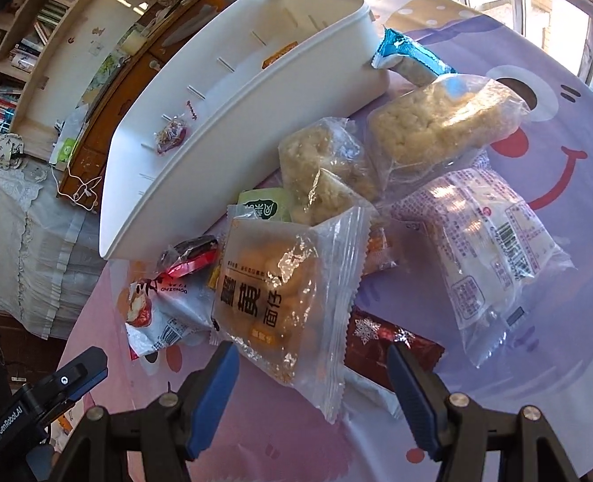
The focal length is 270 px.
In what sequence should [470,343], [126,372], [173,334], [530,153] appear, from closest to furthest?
[470,343] → [530,153] → [173,334] → [126,372]

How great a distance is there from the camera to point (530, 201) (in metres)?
0.124

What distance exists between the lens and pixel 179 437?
5.6 centimetres

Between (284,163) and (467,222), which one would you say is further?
(284,163)

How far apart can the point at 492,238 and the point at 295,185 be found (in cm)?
12.6

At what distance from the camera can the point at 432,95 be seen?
0.461 ft

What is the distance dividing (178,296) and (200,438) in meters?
0.158

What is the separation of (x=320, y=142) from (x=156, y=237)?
16.6 cm

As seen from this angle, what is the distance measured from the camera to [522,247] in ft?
0.322

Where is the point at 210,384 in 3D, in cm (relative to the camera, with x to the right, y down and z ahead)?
(-3.1, 4.8, 8.1)

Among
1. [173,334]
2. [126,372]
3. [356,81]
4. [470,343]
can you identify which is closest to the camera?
[470,343]

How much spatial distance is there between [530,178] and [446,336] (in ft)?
0.393

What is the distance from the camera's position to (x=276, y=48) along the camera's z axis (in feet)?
0.987

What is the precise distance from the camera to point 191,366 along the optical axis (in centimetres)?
23.8

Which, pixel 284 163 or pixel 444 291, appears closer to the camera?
pixel 444 291

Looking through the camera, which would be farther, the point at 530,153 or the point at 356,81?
the point at 356,81

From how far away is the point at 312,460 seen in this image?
0.153 meters

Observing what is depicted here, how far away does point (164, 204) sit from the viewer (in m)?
0.201

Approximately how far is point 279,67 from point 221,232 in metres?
0.159

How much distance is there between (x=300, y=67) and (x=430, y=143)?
9.3 centimetres

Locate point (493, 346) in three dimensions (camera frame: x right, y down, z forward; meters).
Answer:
(0.099, 0.050, 0.103)

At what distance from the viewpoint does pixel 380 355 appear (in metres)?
0.140

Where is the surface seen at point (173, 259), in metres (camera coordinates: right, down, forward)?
(-0.097, 0.012, 0.198)
